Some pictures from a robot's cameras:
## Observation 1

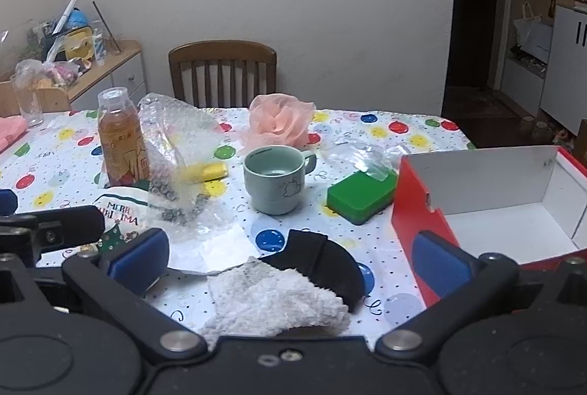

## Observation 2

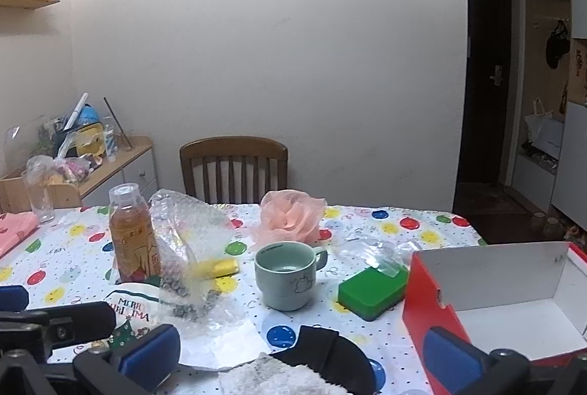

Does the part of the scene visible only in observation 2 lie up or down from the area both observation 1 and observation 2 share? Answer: Up.
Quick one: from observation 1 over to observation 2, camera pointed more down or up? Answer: Up.
